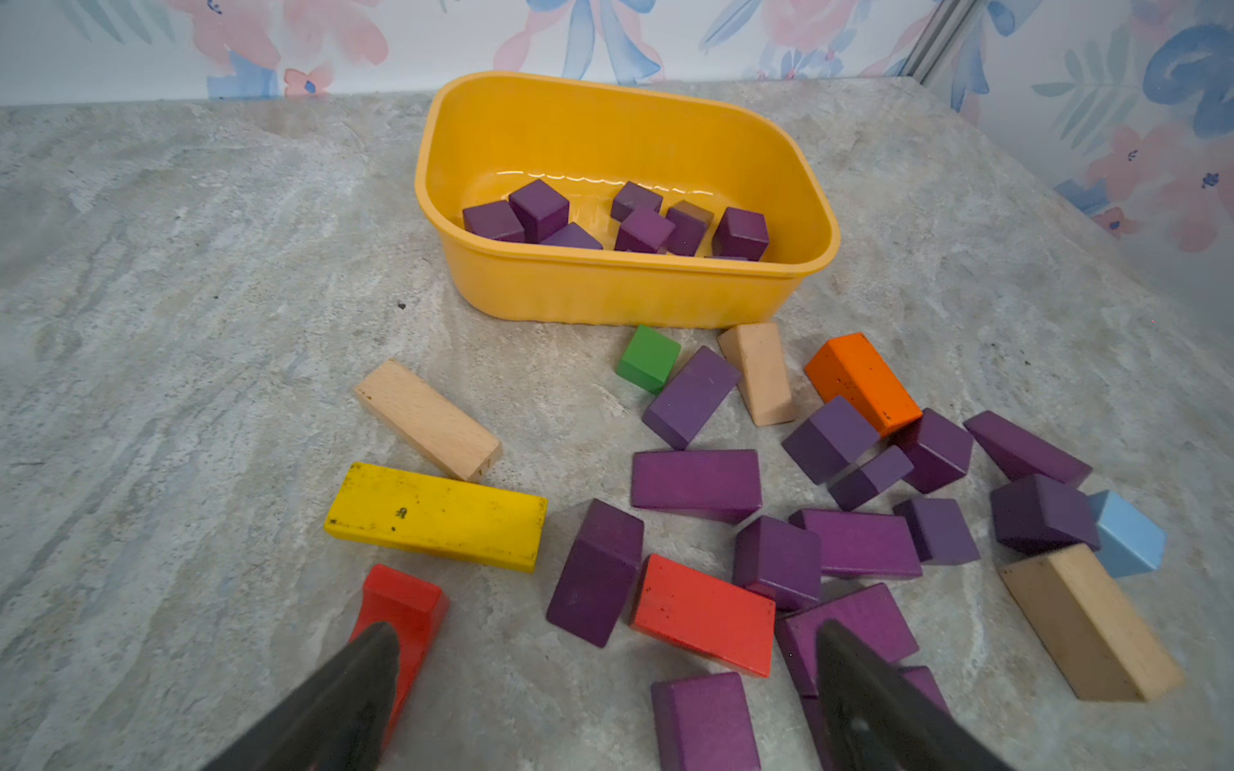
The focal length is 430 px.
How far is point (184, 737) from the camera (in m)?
0.153
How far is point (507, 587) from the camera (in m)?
0.194
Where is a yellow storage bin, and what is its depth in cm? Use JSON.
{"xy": [511, 130], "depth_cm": 30.7}
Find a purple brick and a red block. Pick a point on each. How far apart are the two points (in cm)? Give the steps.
Purple brick: at (598, 579), depth ≈ 18.1 cm
Red block: at (696, 611), depth ≈ 18.7 cm
Gap in the image plane ≈ 4.5 cm
Depth gap = 18.7 - 18.1 = 0.6 cm
Distance = √(gap in the image plane² + depth gap²) = √(4.5² + 0.6²) = 4.5 cm
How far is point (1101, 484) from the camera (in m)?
0.280
